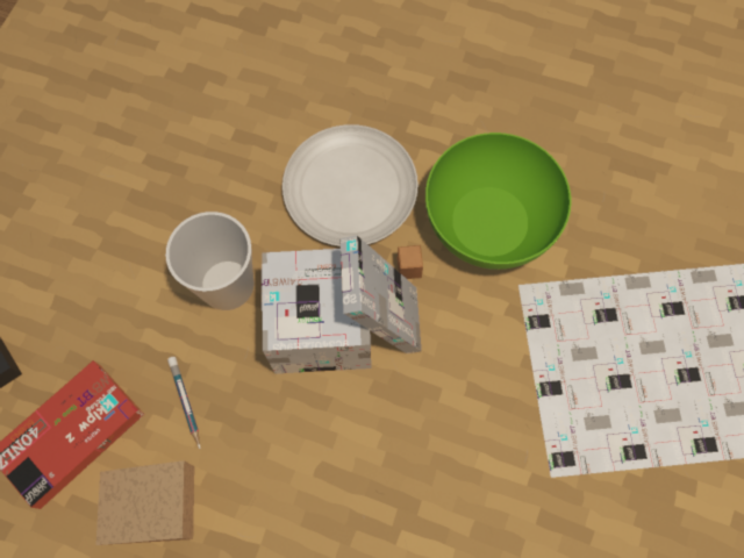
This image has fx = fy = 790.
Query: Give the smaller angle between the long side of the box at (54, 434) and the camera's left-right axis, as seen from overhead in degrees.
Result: 45
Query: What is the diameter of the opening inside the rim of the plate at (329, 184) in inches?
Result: 6.0
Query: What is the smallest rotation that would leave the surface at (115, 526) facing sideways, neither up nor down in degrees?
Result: 64
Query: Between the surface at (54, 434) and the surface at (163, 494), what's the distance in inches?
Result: 5.3
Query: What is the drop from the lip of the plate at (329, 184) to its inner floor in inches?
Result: 0.5
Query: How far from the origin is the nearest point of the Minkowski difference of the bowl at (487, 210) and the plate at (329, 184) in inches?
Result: 1.0
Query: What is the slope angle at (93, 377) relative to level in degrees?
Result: 0
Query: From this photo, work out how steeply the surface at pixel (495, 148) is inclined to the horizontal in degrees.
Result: 73
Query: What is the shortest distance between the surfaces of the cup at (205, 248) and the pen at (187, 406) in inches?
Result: 2.6
